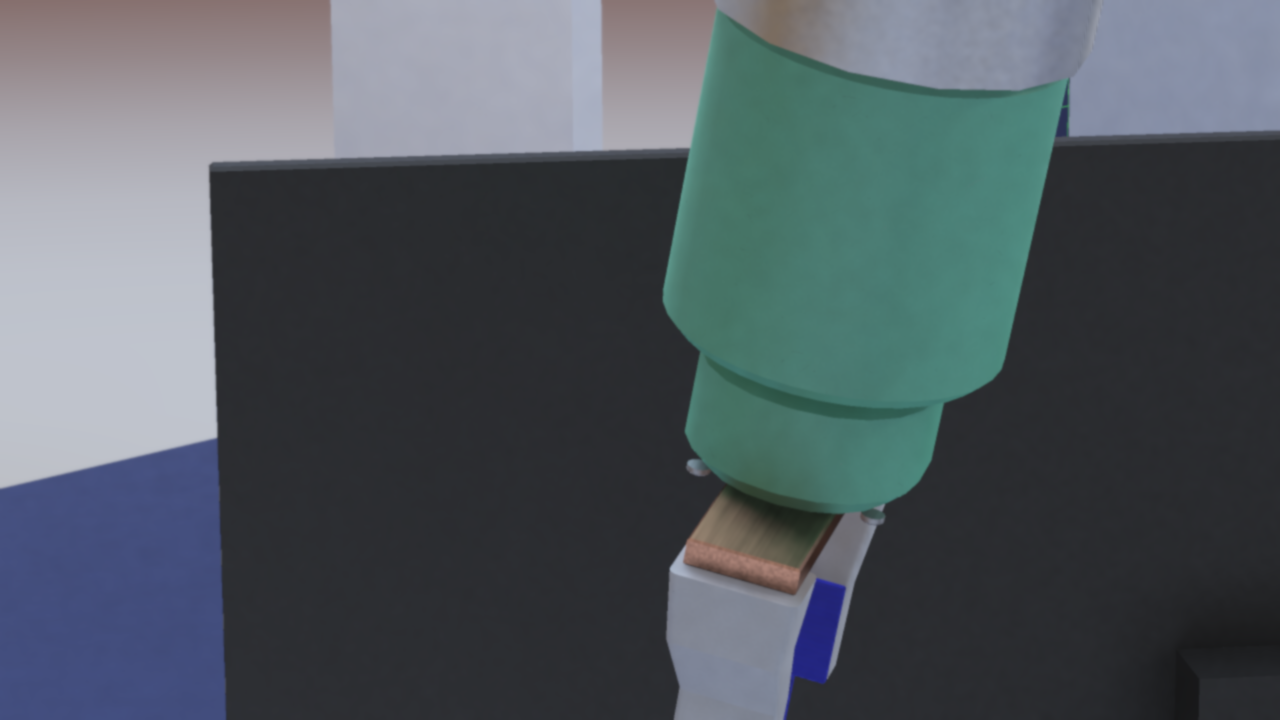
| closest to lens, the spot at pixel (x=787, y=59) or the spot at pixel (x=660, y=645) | the spot at pixel (x=787, y=59) |
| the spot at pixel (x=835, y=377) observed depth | 877 mm |
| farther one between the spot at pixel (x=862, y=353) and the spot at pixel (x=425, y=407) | the spot at pixel (x=425, y=407) |
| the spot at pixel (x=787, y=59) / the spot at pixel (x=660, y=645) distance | 280 mm |
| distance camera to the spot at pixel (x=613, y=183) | 1077 mm |
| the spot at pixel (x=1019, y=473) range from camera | 1106 mm |
